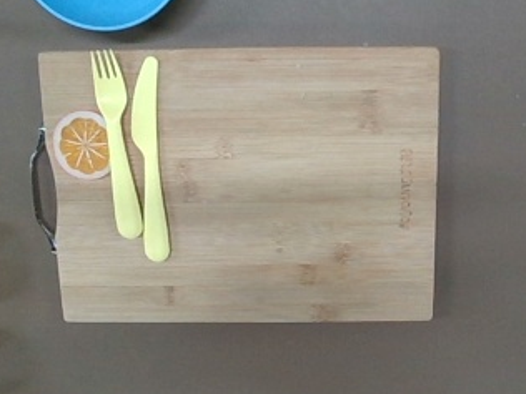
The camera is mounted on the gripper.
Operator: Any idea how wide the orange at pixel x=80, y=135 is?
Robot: 4.5 centimeters
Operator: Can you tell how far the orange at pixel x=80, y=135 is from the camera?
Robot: 53.3 centimeters
